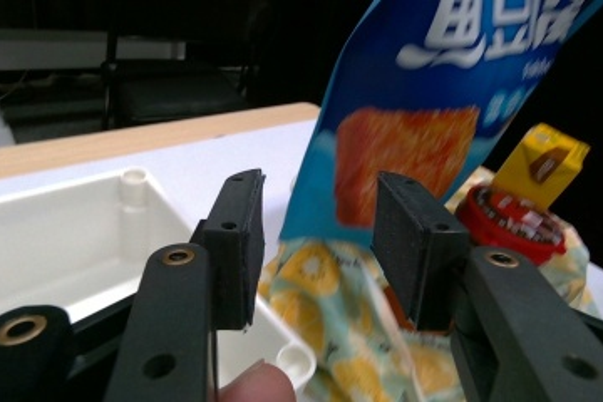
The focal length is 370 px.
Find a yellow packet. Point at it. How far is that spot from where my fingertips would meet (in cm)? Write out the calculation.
Where the fingertips would meet: pixel (327, 207), depth ~ 11.2 cm
Yellow packet: pixel (543, 163), depth ~ 25.1 cm
Ahead = object depth - fingertip depth = 25.1 - 11.2 = 13.9 cm
Right of the fingertips ~ 16.3 cm
Down from the fingertips ~ -2.8 cm
Distance = sqrt(ahead**2 + right**2 + down**2) = sqrt(13.9**2 + 16.3**2 + (-2.8)**2) = 21.6 cm
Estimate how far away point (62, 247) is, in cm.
25.6
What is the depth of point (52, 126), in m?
1.540
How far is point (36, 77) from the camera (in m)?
1.743
